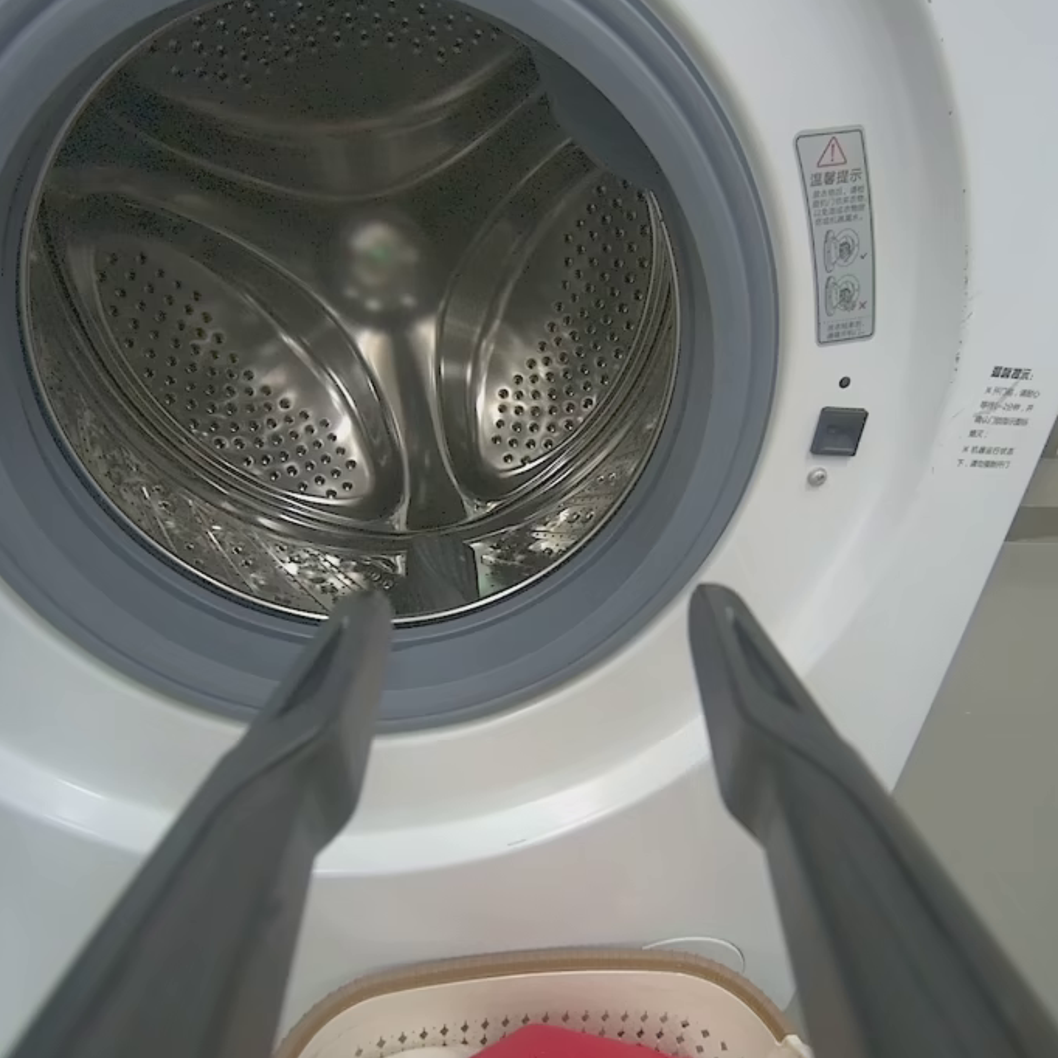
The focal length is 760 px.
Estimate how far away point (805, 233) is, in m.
0.284
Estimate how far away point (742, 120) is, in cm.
26.0
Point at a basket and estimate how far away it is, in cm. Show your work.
Pixel: (656, 998)
Edge pixels: (315, 1006), (774, 1006)
Span in pixels = 774 - 315 = 459 px
Actual span ≈ 24.9 cm
Depth = focal length * actual span / span in pixels = 760 * 24.9 / 459 = 41.2 cm
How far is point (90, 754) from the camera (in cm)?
33.4
